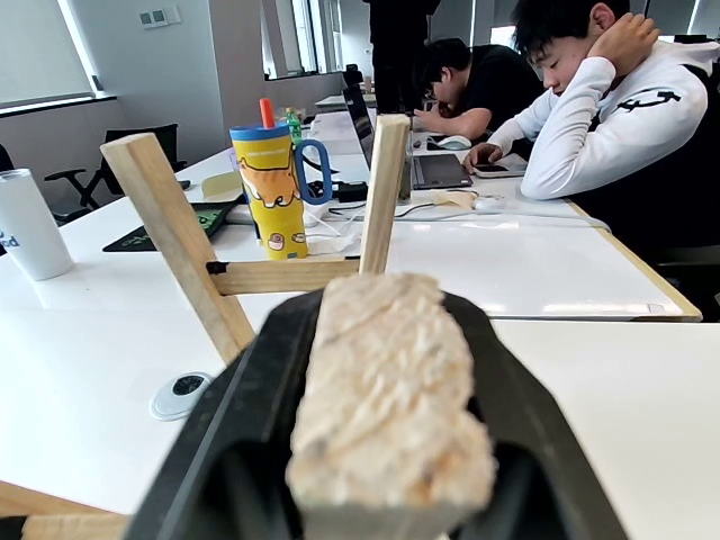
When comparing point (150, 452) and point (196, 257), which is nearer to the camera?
point (196, 257)

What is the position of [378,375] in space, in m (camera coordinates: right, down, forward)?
(0.002, 0.017, 0.065)

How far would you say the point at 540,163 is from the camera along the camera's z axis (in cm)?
68.0

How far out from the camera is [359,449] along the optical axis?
0.184 ft

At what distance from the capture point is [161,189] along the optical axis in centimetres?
21.5

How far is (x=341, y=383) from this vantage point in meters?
0.06

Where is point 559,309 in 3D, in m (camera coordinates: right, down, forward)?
(0.232, 0.029, 0.413)

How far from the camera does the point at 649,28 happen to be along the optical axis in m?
0.66

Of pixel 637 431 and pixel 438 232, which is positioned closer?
pixel 637 431

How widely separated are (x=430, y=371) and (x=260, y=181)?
0.49 metres

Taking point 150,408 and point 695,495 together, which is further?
point 150,408

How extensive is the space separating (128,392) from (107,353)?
8.8 cm

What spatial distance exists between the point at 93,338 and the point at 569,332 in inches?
22.53

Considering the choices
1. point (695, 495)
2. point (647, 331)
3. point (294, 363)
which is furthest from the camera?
point (647, 331)

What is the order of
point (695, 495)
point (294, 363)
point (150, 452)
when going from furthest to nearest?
point (150, 452), point (695, 495), point (294, 363)

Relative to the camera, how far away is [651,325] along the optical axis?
375mm

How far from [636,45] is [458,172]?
42.3cm

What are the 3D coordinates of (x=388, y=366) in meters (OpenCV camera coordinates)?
(0.004, 0.016, 0.066)

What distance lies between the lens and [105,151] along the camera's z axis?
7.87 inches

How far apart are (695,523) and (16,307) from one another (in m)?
0.81

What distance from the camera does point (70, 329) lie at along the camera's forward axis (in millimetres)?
456

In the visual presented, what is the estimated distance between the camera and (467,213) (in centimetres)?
69.8

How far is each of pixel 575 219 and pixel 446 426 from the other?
27.64 inches
